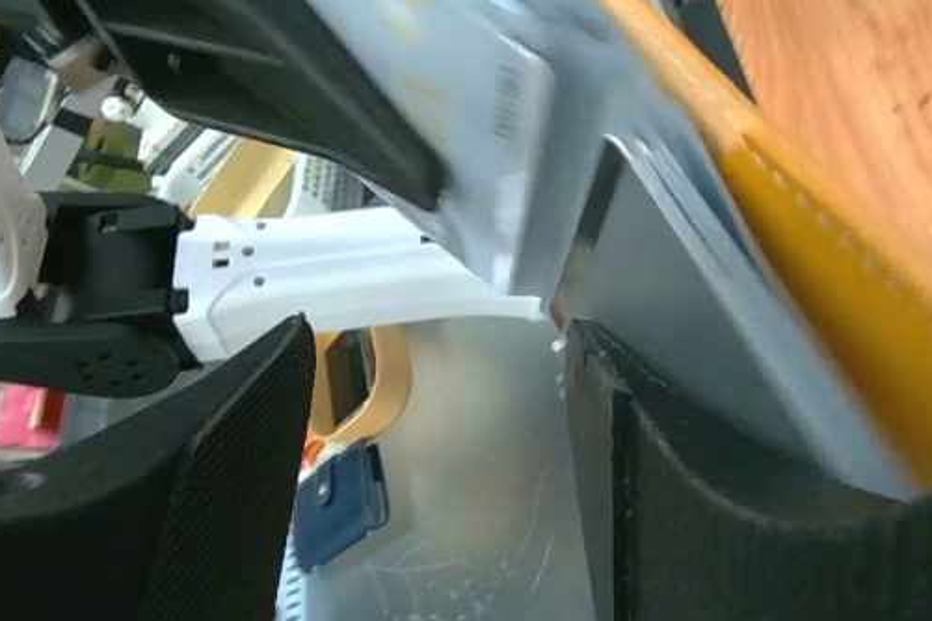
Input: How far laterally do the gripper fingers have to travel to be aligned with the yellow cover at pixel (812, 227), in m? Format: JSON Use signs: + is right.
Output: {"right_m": 0.046}
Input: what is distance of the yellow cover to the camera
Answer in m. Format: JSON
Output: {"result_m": 0.094}
